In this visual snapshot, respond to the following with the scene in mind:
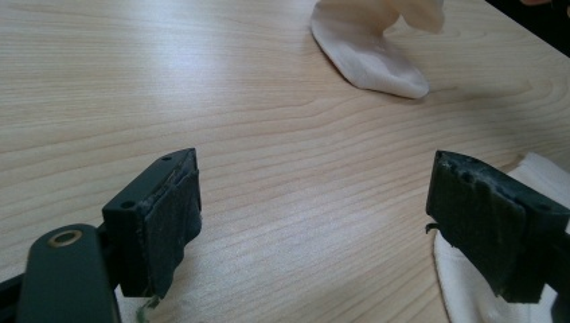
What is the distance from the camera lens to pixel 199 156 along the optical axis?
0.133 metres

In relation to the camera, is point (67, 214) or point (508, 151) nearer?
point (67, 214)

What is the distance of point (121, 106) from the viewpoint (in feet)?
0.451

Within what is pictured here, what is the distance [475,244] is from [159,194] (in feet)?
0.269

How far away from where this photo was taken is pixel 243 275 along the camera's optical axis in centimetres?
10.7

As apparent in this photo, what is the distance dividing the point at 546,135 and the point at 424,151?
0.156 meters

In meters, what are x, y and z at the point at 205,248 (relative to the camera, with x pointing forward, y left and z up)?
(0.109, 0.030, -0.032)

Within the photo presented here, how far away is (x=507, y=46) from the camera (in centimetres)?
38.5

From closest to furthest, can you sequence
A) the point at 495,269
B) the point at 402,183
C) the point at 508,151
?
the point at 495,269 < the point at 402,183 < the point at 508,151

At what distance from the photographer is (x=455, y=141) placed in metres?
0.203

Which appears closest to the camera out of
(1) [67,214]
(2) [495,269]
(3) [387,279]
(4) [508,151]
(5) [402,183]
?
(2) [495,269]

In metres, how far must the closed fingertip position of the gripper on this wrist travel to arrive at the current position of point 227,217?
0.037

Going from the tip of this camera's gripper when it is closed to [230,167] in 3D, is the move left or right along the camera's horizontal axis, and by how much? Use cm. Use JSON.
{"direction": "left", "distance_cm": 3.5}

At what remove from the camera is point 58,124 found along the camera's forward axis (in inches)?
4.81

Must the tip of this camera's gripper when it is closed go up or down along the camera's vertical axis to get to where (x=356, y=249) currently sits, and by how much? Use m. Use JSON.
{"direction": "down", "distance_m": 0.031}

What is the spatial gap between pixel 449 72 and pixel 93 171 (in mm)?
297

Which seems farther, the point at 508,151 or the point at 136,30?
the point at 508,151

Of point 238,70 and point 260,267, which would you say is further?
point 238,70

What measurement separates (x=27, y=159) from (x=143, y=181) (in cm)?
7.5

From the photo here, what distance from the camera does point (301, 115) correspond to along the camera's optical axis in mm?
173

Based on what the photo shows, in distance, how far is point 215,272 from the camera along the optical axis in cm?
10.4

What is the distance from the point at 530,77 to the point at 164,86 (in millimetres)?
397

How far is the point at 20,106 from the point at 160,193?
0.341 ft

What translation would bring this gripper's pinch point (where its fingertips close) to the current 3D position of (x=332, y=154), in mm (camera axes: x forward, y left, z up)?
(46, -16, 12)

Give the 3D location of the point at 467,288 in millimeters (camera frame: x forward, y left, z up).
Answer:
(131, -82, -57)

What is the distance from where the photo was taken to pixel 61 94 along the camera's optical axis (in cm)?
13.2

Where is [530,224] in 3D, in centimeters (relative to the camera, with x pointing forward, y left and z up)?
(6.3, -5.3, -1.4)
